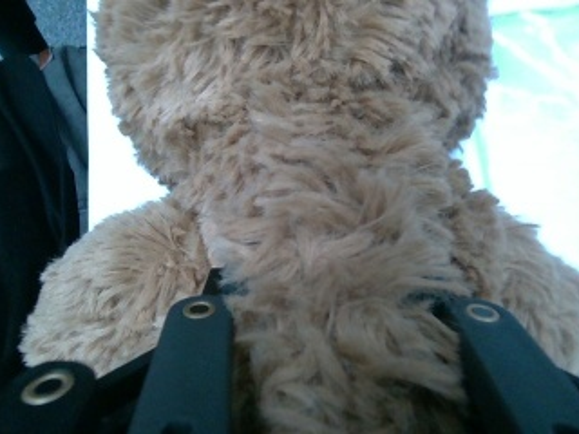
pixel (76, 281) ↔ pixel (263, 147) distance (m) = 0.068
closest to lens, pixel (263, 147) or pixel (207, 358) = pixel (207, 358)
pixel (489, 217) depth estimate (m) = 0.102
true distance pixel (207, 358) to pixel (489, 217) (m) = 0.079
